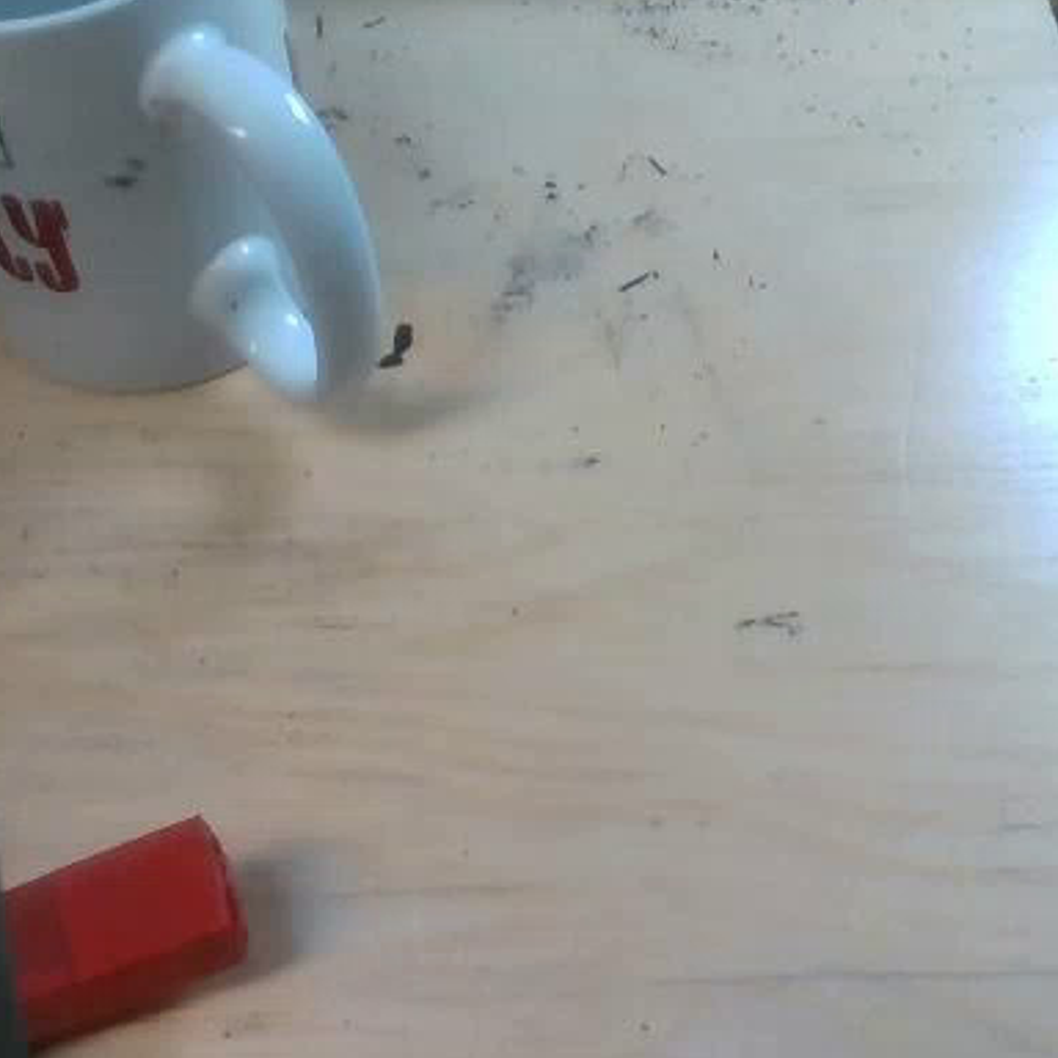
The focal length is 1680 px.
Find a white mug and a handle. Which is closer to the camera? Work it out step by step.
White mug: at (67, 39), depth ≈ 28.5 cm
Handle: at (312, 348), depth ≈ 33.5 cm
Depths: 28.5 < 33.5
Closer to the camera: white mug
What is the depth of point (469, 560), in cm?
33.4
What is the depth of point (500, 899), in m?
0.29
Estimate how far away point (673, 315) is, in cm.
36.9
